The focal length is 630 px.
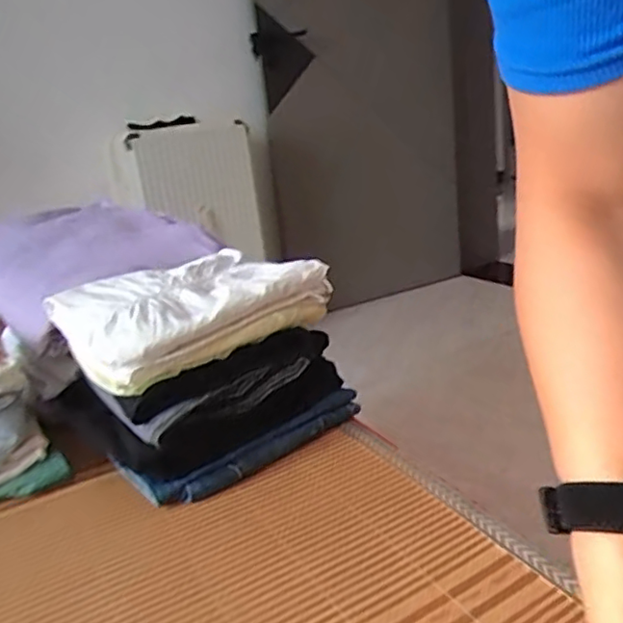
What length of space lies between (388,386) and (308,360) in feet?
4.530

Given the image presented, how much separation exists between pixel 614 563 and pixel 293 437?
524 millimetres

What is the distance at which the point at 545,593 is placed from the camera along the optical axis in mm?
498

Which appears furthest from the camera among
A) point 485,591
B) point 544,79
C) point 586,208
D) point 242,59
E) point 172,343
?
point 242,59

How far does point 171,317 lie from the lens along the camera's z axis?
2.220ft

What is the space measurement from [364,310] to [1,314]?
1.632 m

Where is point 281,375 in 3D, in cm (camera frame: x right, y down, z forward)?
(-3.5, 7.6, 74.6)

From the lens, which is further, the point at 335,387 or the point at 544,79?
the point at 335,387

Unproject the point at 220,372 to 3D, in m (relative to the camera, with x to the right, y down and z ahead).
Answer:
(-0.103, 0.068, 0.705)

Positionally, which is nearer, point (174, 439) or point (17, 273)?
point (174, 439)

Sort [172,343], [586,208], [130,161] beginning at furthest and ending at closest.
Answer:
1. [130,161]
2. [172,343]
3. [586,208]

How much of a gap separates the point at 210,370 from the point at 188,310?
7.1 cm

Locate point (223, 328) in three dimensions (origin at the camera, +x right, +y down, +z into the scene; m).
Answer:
(-0.096, 0.019, 0.690)

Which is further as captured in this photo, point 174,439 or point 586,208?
point 174,439

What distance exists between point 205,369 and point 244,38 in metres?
1.688

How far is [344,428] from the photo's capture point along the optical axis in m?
0.791

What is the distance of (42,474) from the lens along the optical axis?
0.733 meters

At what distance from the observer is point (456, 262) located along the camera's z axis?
2638 mm

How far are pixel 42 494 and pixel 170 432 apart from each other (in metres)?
0.187

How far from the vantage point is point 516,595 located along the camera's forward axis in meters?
0.503

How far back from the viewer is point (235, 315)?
0.698 meters

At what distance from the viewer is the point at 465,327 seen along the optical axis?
7.643ft

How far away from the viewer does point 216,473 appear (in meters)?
0.700
